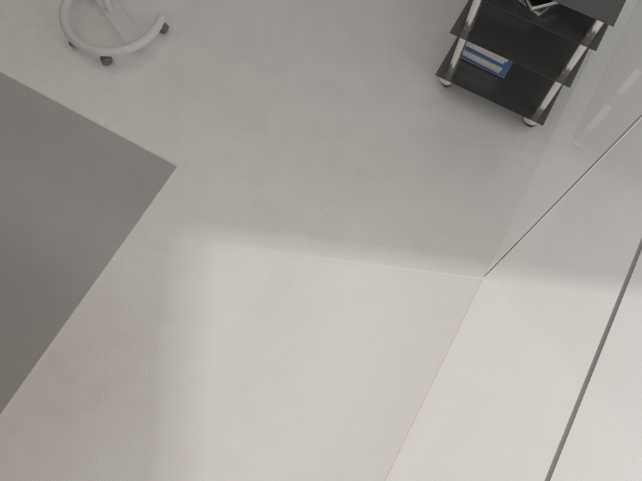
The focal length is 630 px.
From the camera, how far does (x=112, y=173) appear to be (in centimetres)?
297

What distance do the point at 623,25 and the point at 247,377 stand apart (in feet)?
7.16

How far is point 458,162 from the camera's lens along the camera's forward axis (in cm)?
305

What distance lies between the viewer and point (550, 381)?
114 cm

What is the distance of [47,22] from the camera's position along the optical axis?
10.7 ft

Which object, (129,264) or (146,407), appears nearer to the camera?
(146,407)

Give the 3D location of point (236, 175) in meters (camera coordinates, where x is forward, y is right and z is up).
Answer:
(2.99, -0.41, 0.31)

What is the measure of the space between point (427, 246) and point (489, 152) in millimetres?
591

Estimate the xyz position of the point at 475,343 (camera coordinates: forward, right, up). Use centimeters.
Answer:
(214, 52, -35)

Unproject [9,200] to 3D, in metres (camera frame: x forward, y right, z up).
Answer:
(2.91, -1.46, 0.19)

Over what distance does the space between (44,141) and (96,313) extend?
36.2 inches

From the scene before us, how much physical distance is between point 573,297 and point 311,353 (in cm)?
159

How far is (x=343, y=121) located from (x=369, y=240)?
0.63 meters

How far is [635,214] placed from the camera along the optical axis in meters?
1.16

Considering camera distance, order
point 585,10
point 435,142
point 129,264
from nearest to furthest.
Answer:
point 585,10 → point 129,264 → point 435,142

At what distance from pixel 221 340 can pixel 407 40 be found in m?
1.82

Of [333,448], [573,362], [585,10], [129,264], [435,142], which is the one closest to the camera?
[573,362]

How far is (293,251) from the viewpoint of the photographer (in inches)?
113

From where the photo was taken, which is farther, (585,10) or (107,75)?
(107,75)

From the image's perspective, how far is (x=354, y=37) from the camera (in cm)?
327

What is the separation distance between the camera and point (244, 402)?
2.64m

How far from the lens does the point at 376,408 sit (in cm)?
265

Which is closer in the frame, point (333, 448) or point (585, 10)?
point (585, 10)
